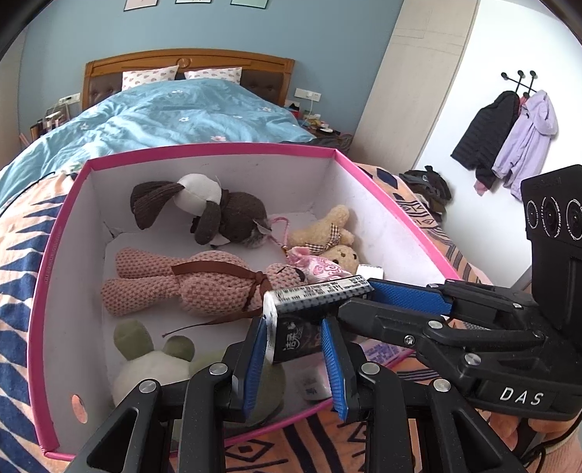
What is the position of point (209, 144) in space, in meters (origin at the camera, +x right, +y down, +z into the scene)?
(-0.082, -0.095, 0.221)

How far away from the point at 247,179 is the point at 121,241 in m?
0.164

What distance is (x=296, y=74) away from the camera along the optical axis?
5.758 feet

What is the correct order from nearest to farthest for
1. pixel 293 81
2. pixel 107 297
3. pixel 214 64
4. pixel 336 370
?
pixel 336 370 < pixel 107 297 < pixel 214 64 < pixel 293 81

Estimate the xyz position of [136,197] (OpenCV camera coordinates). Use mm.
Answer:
(-148, -42, 195)

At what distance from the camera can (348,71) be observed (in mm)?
1810

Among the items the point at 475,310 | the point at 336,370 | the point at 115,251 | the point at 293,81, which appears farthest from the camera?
the point at 293,81

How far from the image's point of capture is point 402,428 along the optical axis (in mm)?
43

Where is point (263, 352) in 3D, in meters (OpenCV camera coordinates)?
(-0.013, 0.051, 0.097)

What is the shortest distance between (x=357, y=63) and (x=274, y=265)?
2.383 m

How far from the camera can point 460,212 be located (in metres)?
1.320

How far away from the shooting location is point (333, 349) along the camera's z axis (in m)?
0.086

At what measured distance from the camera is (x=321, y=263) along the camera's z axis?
0.659 ft

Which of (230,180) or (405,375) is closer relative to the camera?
(405,375)

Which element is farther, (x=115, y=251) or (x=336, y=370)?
(x=115, y=251)

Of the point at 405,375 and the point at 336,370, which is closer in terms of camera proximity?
the point at 336,370

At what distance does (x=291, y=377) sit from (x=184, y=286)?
0.349ft

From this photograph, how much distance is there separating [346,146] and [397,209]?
2282mm

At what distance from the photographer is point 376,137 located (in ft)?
6.592

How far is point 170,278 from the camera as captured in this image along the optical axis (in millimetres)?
170

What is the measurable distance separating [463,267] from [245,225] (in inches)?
16.01

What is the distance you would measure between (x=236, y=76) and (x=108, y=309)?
6.156ft

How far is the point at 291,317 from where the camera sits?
113 millimetres
